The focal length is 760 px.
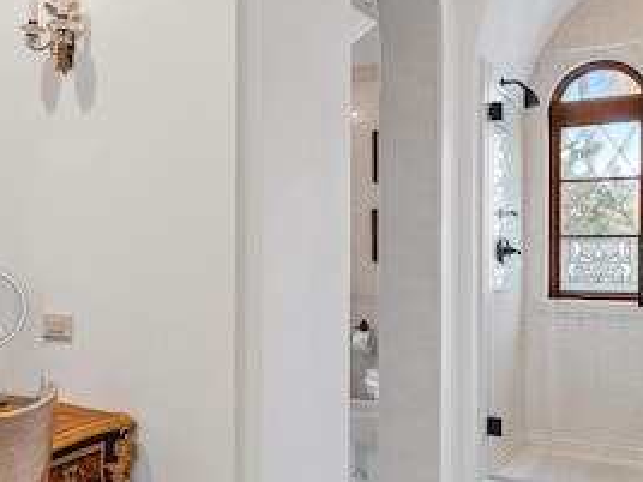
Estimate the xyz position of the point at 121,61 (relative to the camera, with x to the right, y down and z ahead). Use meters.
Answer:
(-0.58, -0.52, 2.17)

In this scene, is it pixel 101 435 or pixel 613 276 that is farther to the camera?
pixel 613 276

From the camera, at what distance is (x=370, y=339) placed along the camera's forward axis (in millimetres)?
4960

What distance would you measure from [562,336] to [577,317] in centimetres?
14

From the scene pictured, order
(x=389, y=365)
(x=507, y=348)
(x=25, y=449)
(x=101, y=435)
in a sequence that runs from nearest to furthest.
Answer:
(x=25, y=449) < (x=101, y=435) < (x=389, y=365) < (x=507, y=348)

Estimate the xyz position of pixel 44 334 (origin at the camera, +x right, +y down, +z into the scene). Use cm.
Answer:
(-87, 29, 229)

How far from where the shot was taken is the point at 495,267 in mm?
4072

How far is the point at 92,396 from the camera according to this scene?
2.20 meters

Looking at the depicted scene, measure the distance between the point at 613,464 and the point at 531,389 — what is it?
577 millimetres

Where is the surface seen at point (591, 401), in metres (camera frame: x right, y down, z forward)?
(1.56, 0.95, 4.63)

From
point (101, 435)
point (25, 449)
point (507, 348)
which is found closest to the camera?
point (25, 449)

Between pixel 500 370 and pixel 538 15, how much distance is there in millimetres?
1998

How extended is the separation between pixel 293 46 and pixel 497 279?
232 centimetres

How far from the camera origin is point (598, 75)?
4.77 m

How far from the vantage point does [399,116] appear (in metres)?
3.51

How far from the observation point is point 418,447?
3.50m

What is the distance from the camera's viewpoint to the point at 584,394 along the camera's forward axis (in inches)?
183

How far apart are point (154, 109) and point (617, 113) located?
345 centimetres

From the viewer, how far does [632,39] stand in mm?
4695

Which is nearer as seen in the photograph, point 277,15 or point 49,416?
point 49,416

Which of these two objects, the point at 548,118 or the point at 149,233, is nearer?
the point at 149,233

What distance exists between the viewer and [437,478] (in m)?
3.47

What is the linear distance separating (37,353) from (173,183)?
2.44 feet
